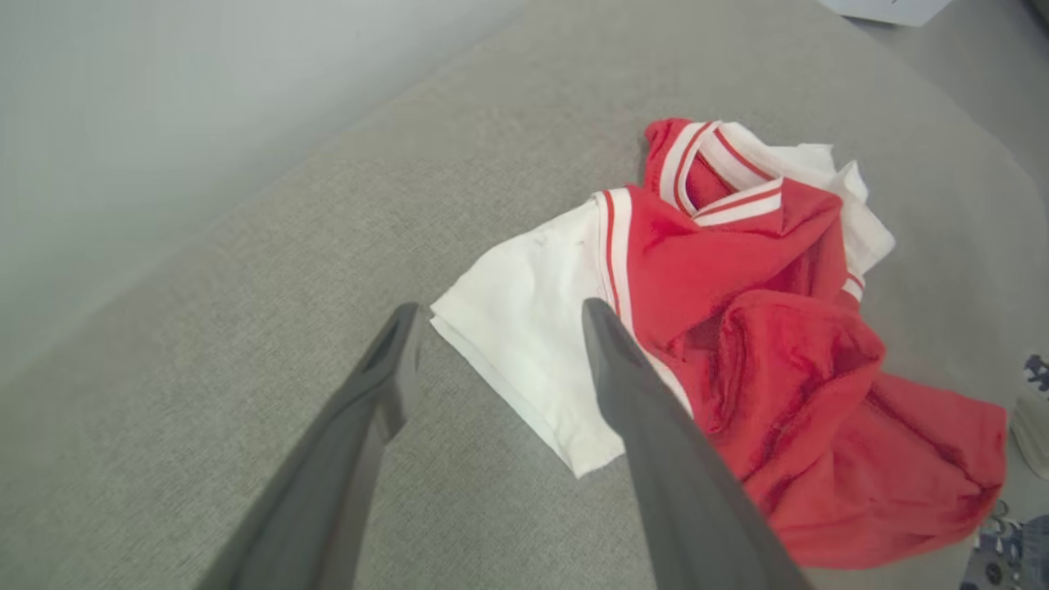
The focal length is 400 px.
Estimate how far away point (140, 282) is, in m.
0.234
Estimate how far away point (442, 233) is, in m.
0.251
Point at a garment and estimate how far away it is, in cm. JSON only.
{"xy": [726, 252], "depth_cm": 21.4}
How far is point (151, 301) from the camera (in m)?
0.229
